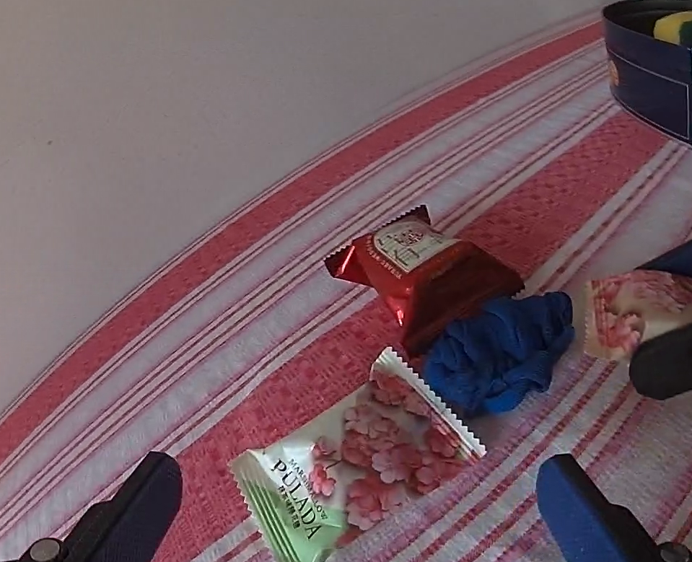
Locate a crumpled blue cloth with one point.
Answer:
(497,359)

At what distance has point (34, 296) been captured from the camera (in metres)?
0.293

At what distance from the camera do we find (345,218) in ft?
0.895

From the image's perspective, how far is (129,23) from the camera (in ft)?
0.851

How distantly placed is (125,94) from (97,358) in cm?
19.2

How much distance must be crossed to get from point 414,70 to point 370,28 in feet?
0.231

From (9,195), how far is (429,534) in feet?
1.107

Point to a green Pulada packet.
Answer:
(353, 483)

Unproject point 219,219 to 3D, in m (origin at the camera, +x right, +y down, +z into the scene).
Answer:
(-0.108, -0.054, 0.371)

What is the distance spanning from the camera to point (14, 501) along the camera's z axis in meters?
0.192

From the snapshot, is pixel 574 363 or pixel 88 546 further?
pixel 574 363

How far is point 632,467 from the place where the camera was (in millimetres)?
108

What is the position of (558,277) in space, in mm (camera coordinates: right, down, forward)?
(91, -3, 177)

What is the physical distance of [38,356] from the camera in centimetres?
30.9

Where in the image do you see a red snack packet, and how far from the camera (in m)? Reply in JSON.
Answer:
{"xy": [425, 273], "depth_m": 0.163}

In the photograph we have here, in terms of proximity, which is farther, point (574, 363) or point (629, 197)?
point (629, 197)

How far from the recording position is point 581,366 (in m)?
0.143

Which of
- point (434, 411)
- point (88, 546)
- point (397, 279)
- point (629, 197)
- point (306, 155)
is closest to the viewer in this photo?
point (88, 546)

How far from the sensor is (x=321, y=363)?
190mm

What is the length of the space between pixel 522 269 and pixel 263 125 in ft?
0.850
